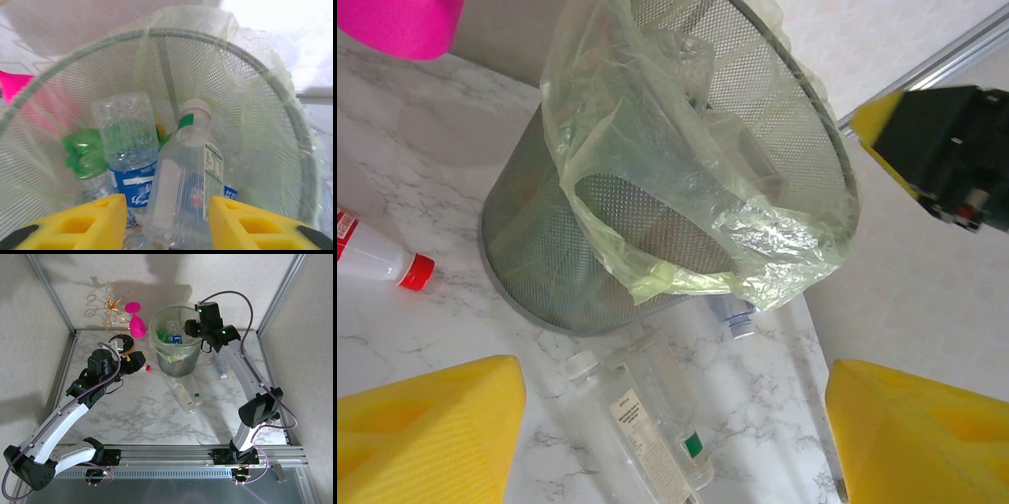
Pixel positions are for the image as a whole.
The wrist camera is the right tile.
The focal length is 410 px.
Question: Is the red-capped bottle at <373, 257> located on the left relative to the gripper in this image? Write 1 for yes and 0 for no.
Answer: 1

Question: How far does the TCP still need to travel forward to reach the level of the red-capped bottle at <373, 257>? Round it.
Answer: 20 centimeters

